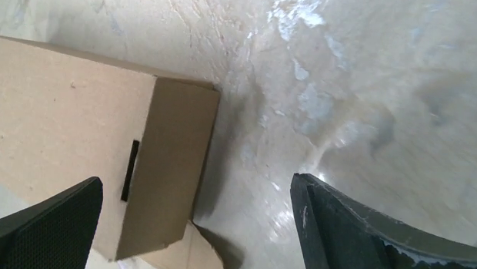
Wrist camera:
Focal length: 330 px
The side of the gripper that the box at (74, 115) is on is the left.
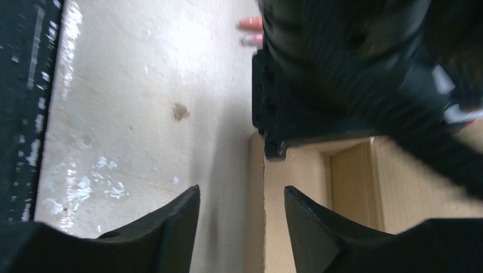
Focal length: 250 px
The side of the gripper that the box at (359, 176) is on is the right.
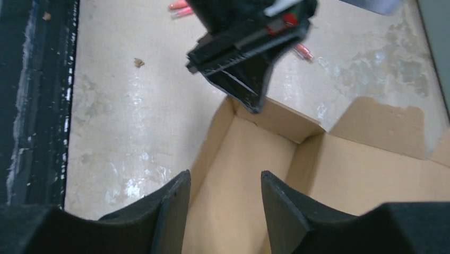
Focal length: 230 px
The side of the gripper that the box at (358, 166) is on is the right.
